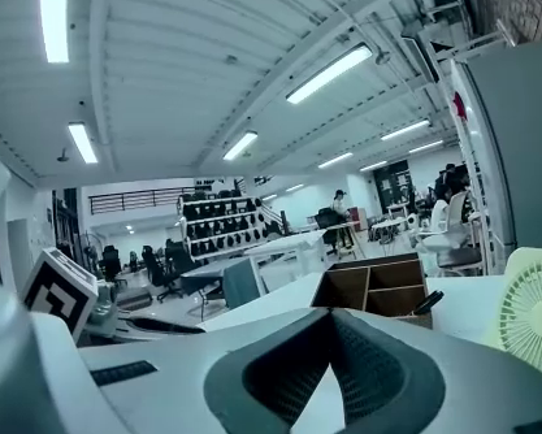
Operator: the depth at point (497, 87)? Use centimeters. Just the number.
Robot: 35
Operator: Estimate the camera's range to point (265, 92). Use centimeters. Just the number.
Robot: 242
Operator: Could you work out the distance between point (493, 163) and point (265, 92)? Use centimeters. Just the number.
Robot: 263
